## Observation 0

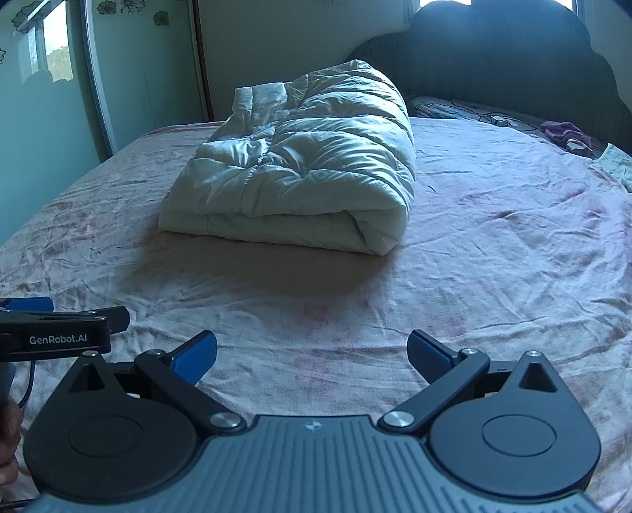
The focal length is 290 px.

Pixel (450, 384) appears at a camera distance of 7 centimetres.
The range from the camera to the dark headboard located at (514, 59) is 99 centimetres.
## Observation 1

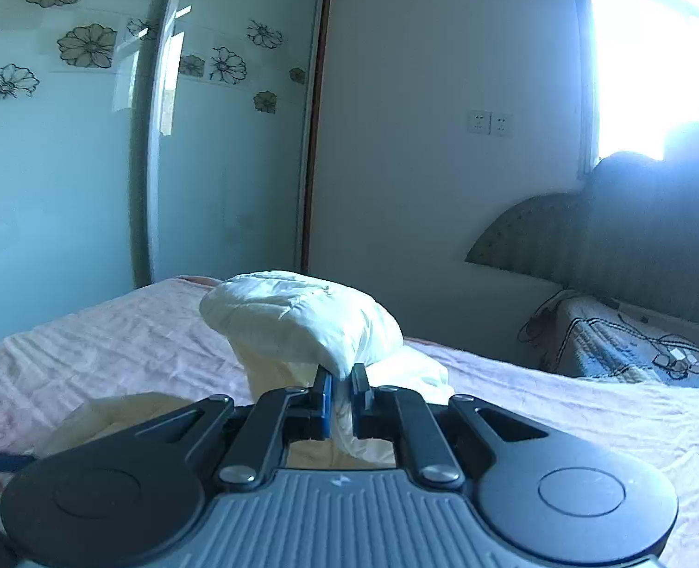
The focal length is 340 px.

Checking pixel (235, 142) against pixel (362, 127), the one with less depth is pixel (235, 142).
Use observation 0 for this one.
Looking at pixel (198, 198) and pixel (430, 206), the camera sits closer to pixel (198, 198).
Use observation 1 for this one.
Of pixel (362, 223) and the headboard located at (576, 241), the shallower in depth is the headboard located at (576, 241).
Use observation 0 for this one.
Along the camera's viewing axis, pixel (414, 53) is 115 centimetres out.
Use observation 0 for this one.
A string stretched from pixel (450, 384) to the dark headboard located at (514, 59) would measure 175 centimetres.
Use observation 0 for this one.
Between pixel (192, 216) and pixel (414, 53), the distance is 148 centimetres.
